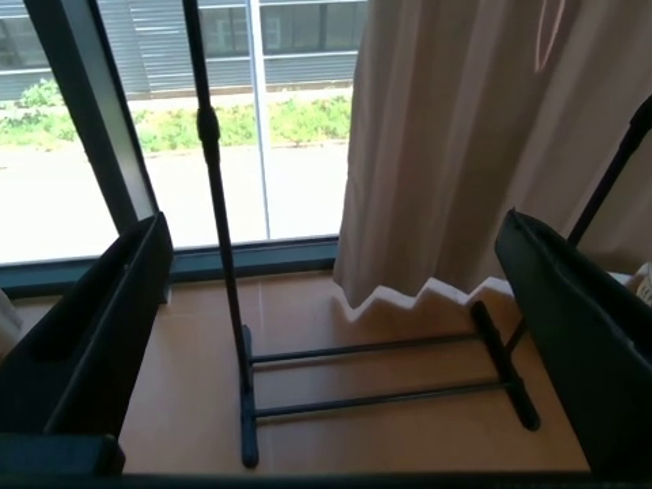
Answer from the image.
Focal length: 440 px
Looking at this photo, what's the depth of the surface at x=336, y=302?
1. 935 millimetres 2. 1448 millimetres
2.
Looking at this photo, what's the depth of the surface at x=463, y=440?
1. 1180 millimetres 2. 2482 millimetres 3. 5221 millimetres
1.
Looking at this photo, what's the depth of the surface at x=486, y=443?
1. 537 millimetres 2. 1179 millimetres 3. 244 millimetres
2.
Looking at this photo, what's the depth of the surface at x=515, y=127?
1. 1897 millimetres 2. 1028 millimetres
2.
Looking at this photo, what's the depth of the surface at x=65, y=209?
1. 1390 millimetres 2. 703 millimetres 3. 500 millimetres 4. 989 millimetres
1.
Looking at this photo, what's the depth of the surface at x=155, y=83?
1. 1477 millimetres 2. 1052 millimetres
2.
